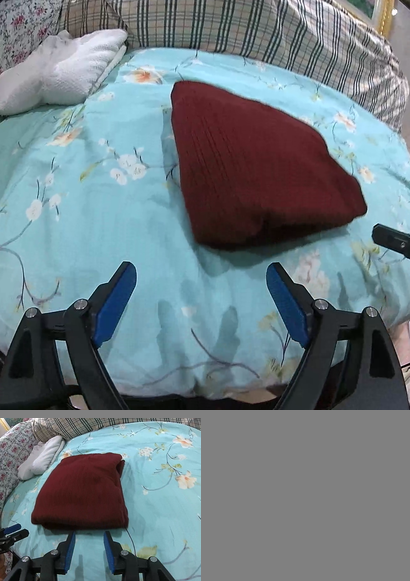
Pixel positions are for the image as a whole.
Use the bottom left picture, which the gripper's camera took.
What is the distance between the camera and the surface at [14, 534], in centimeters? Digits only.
13.5
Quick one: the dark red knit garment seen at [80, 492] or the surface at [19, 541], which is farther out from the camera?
surface at [19, 541]
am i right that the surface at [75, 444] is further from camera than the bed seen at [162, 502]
yes
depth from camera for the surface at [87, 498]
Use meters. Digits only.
0.180
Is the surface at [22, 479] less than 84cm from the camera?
yes
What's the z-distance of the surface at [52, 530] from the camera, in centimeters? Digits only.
21.3
